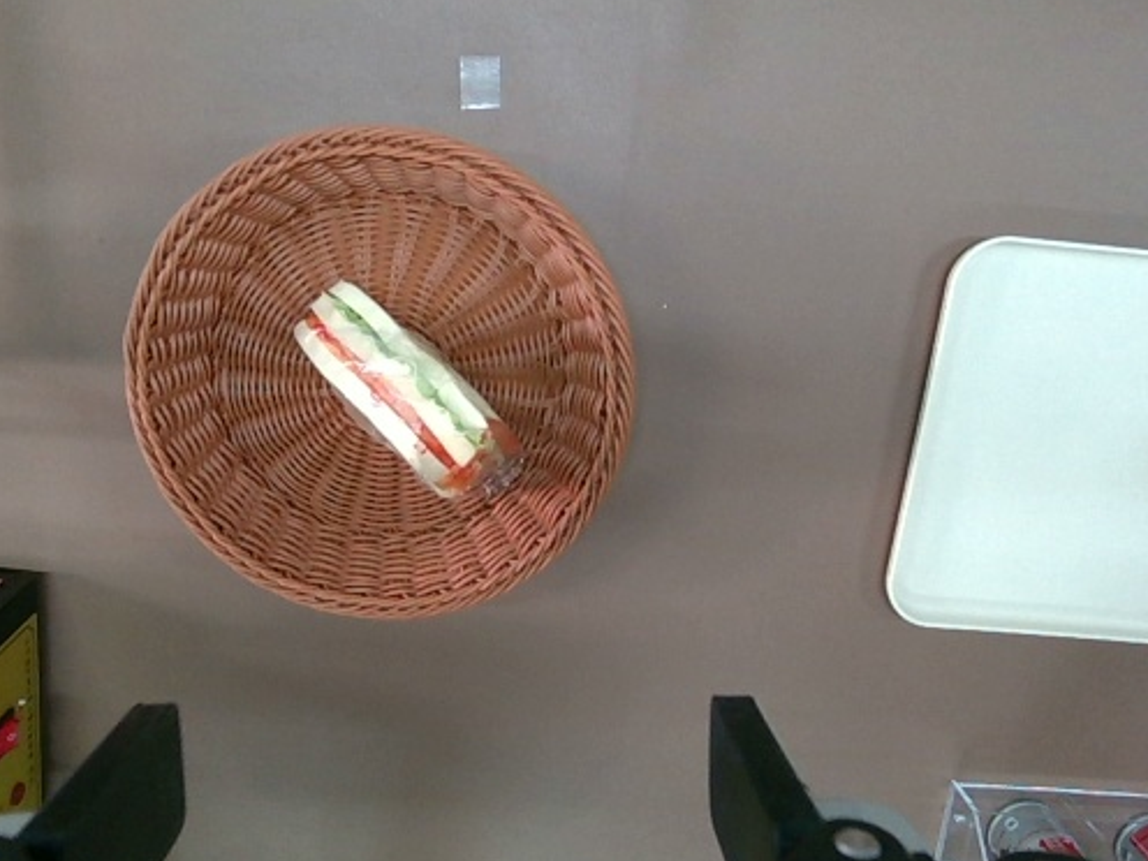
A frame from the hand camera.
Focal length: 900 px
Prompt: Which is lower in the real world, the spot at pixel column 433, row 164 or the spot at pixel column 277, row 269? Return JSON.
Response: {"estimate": "spot at pixel column 277, row 269"}

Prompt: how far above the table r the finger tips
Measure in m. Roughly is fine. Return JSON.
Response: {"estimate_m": 0.42}

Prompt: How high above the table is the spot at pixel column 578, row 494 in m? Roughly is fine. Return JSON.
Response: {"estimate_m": 0.06}

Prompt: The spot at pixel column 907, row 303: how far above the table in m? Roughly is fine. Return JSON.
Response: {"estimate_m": 0.00}

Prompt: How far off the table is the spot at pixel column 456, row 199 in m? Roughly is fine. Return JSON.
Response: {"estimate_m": 0.02}

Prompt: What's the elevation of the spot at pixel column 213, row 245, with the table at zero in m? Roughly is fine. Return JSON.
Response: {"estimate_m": 0.04}

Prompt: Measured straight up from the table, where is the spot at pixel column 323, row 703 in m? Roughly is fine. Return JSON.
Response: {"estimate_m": 0.00}

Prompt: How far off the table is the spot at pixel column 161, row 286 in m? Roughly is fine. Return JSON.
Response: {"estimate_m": 0.06}

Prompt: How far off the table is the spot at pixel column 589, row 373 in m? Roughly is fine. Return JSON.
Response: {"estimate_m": 0.04}

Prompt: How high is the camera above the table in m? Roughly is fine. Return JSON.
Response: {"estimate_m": 0.56}

